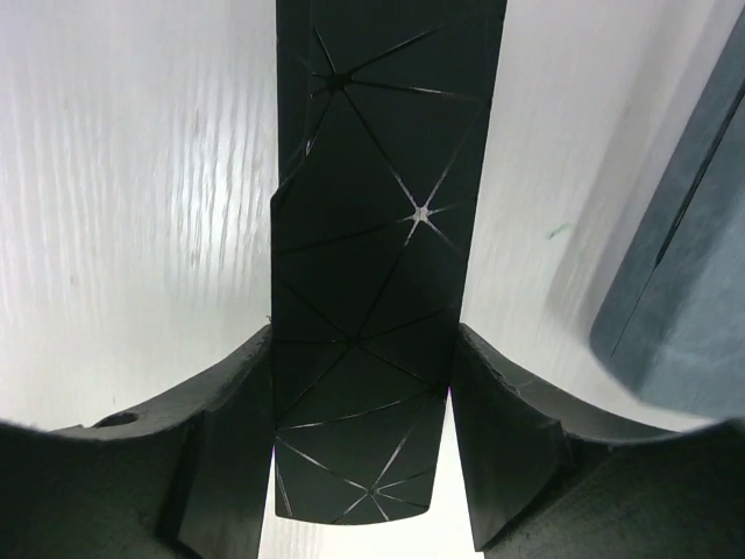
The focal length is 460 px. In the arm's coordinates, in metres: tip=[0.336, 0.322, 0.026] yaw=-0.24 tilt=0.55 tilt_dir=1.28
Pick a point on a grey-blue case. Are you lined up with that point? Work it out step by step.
Grey-blue case: pixel (686, 290)
Going straight down, the gripper lands at: (366, 332)
Error right in the image ~ 0.092 m
Error up in the image ~ 0.020 m
Image right, in the arm's axes = (cos(yaw), sin(yaw)) = (cos(-0.24), sin(-0.24)) = (0.971, -0.238)
Image up, in the arm's axes = (-sin(yaw), cos(yaw)) = (0.238, 0.971)
Move = error right * image right + error up * image up = 0.092 * (0.971, -0.238) + 0.020 * (0.238, 0.971) = (0.094, -0.002) m
New position = tip + move = (0.336, 0.322) + (0.094, -0.002) = (0.430, 0.320) m
Distance to move = sqrt(0.094**2 + (-0.002)**2) = 0.094 m
Lined up (within 0.02 m)? 0.094 >= 0.02, so no
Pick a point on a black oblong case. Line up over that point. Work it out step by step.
Black oblong case: pixel (373, 290)
Going straight down, the gripper lands at: (366, 332)
Error right in the image ~ 0.001 m
Error up in the image ~ 0.024 m
Image right, in the arm's axes = (cos(yaw), sin(yaw)) = (cos(-0.24), sin(-0.24)) = (0.971, -0.238)
Image up, in the arm's axes = (-sin(yaw), cos(yaw)) = (0.238, 0.971)
Move = error right * image right + error up * image up = 0.001 * (0.971, -0.238) + 0.024 * (0.238, 0.971) = (0.007, 0.023) m
New position = tip + move = (0.336, 0.322) + (0.007, 0.023) = (0.343, 0.345) m
Distance to move = sqrt(0.007**2 + 0.023**2) = 0.024 m
Lined up before moving (within 0.02 m)? 0.024 >= 0.02, so no
